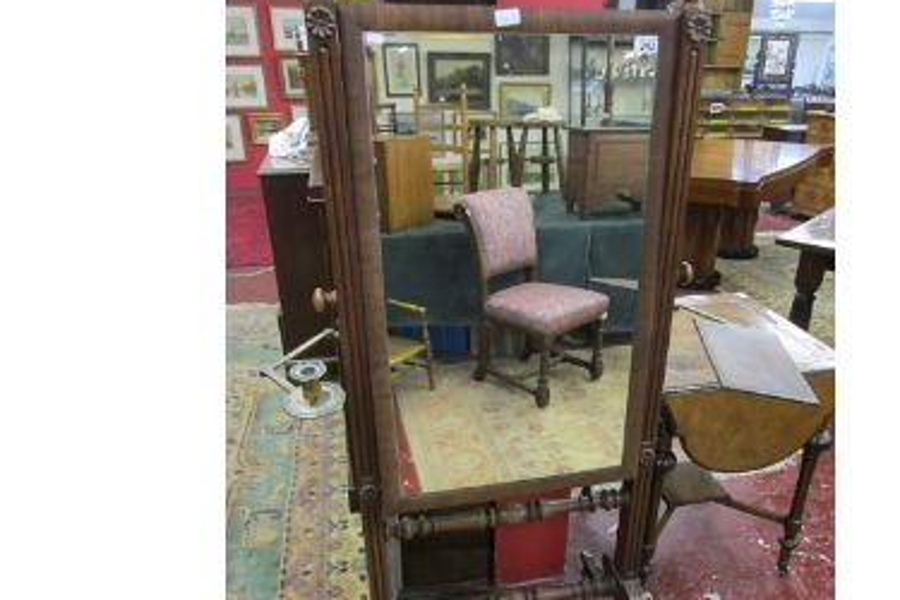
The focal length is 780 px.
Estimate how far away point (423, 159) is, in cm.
145.6
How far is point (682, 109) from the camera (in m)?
1.401
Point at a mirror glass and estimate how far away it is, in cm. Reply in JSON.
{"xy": [510, 248], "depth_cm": 158.4}
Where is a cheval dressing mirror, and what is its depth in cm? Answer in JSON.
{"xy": [505, 279], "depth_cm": 160.3}
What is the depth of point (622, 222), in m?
1.530
